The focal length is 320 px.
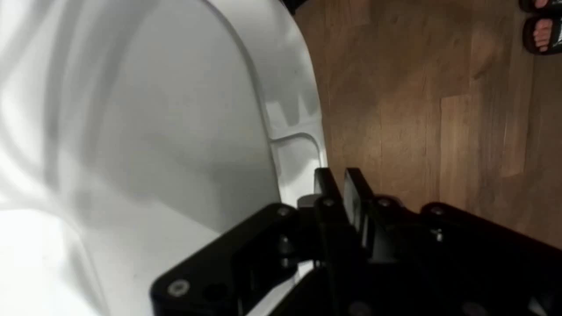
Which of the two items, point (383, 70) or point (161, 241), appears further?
point (383, 70)

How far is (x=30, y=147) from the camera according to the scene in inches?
6.53

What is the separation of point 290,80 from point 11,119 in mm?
149

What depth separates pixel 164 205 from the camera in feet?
0.627

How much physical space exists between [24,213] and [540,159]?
1353mm

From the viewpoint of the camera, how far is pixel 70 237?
18.2 cm

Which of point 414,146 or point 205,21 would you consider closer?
point 205,21

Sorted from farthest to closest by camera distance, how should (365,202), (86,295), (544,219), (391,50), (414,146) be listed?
(544,219)
(414,146)
(391,50)
(86,295)
(365,202)

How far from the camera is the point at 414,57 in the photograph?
2.839 ft

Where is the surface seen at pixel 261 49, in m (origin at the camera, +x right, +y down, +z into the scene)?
(-0.013, -0.065, 0.190)

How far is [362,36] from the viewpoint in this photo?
81.1 centimetres

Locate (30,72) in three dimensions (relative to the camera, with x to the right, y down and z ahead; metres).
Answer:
(-0.123, -0.042, 0.158)

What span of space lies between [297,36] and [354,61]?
670 mm

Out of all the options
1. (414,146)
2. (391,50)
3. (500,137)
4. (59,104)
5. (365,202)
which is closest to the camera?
(365,202)

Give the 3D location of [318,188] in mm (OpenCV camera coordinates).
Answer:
(17, 14, 151)

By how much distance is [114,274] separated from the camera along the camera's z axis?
7.57 inches

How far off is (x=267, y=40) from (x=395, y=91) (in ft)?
2.499

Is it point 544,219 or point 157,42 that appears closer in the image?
point 157,42

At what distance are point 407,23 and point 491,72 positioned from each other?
0.324 m

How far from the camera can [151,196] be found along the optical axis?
0.187m

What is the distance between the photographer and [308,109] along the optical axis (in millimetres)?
215

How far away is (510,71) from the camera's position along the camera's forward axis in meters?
0.963

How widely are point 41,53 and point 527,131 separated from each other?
1.263m
